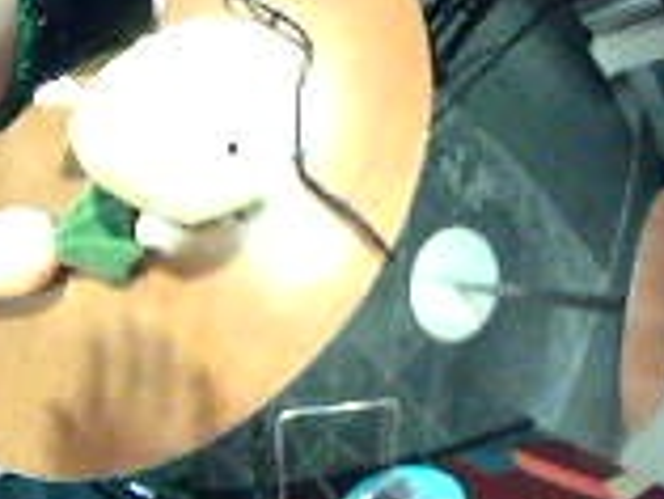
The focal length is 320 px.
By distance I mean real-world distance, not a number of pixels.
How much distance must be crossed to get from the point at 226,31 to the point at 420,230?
1.66 meters

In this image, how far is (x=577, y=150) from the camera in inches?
83.48

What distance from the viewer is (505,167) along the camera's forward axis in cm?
193.9

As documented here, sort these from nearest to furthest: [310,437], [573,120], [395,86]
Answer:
[395,86] → [310,437] → [573,120]

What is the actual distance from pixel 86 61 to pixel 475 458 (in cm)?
222.2

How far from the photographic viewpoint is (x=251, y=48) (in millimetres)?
259

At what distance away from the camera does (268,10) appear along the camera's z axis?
247 mm

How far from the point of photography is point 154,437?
0.777 feet

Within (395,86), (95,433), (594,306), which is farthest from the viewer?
(594,306)

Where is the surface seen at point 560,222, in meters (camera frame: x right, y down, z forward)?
(1.650, -0.224, 2.010)

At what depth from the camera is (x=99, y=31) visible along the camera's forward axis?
0.667 feet

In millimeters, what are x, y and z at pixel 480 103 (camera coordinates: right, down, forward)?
(983, -990, 1928)

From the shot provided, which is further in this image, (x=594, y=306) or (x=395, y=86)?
(x=594, y=306)

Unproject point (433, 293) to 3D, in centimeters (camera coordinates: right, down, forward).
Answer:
(58.1, 25.0, 177.7)

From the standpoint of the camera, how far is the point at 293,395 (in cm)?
165.3

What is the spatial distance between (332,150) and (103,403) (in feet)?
1.01

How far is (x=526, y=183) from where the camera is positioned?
6.468 feet

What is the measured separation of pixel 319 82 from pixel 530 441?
7.867 feet

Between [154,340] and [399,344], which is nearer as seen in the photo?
[154,340]

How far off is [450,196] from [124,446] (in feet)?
6.27

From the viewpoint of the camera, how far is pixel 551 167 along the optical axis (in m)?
2.04

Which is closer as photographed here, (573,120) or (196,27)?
(196,27)

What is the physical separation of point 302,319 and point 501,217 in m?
1.99
